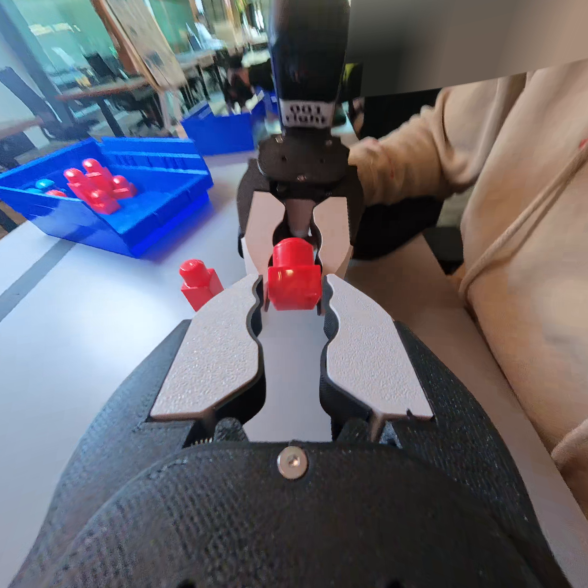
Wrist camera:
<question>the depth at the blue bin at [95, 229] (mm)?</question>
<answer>354</answer>
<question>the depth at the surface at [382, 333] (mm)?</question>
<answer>88</answer>
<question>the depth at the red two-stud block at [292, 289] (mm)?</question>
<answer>139</answer>
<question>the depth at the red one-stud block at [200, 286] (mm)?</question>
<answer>266</answer>
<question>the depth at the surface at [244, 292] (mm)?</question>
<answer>109</answer>
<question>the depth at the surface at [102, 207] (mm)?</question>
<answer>482</answer>
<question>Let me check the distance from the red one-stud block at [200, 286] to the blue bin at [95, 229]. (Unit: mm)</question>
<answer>221</answer>
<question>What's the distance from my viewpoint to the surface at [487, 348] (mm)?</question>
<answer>221</answer>
